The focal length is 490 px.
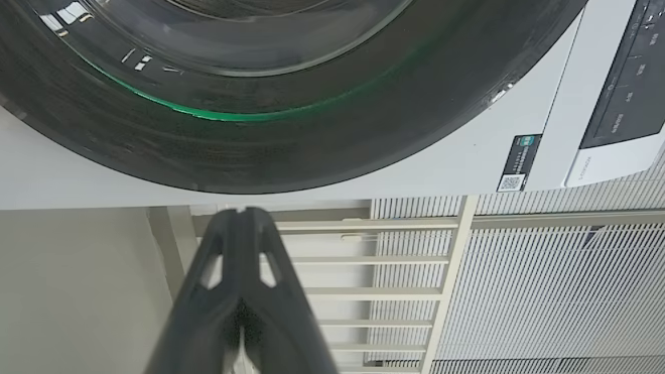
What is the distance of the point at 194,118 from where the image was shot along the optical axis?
418 millimetres

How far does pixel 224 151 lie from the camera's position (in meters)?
0.421

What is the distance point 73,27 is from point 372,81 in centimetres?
24.9

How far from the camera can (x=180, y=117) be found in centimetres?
41.4

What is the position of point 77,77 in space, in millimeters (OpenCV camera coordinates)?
(-208, -91, 370)

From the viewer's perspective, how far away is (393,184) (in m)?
0.474

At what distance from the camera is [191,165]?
1.356 feet

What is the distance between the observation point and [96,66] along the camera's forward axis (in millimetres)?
382

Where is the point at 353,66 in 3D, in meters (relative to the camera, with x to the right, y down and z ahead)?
(0.016, -0.103, 0.422)

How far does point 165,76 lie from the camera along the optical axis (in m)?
0.407

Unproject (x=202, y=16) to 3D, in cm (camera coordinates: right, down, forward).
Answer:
(-11.2, -14.9, 41.0)

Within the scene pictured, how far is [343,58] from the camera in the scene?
0.424 metres

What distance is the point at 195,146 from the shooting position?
0.415 m
